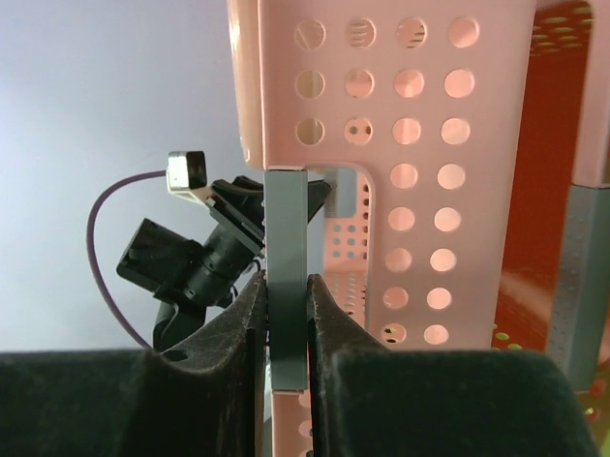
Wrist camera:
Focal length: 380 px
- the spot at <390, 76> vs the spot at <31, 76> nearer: the spot at <390, 76>
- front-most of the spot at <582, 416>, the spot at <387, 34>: the spot at <582, 416>
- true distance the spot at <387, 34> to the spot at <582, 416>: 120mm
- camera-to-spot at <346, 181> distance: 409mm
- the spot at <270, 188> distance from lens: 123mm
